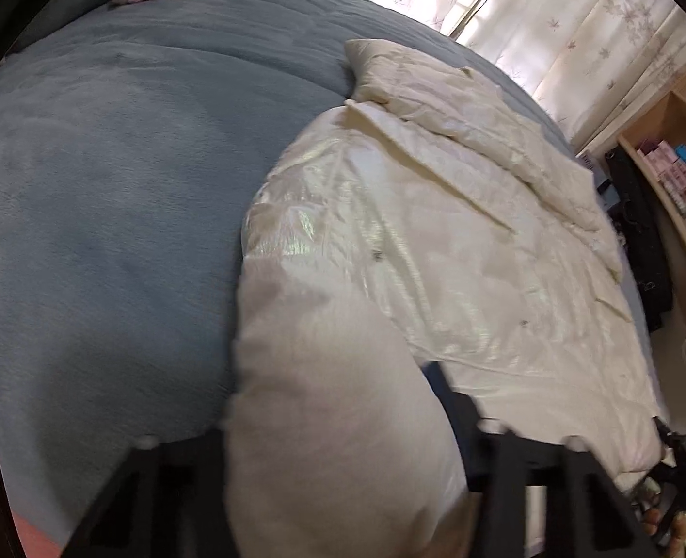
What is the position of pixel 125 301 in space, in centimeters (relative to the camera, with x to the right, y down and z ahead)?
(-10.0, 0.9, 11.1)

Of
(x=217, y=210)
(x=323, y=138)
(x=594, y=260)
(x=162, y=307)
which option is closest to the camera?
(x=162, y=307)

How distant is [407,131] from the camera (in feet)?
0.714

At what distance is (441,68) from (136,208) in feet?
1.211

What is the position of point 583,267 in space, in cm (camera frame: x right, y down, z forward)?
(30.6, -1.9, 29.2)

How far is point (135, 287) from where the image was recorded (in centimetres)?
11.6

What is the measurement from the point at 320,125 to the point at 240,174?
0.215ft

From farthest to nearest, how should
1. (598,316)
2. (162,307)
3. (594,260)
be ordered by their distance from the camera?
1. (594,260)
2. (598,316)
3. (162,307)

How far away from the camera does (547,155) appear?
1.058 feet

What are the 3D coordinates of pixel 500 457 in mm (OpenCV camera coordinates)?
(38, 44, 57)

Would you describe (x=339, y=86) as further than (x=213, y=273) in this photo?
Yes

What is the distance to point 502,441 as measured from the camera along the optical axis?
6.2 cm

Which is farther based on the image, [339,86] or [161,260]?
[339,86]

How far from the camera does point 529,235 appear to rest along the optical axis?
240 mm

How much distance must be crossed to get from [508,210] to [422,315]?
17.7 cm

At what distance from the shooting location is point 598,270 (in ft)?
1.038

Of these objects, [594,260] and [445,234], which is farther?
[594,260]

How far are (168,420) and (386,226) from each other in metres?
0.132

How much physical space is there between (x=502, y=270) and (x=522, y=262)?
0.041 metres

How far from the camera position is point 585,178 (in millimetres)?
347

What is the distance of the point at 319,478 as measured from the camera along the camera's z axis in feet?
0.197

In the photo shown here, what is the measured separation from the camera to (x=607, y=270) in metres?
0.337

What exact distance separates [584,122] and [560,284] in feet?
4.466
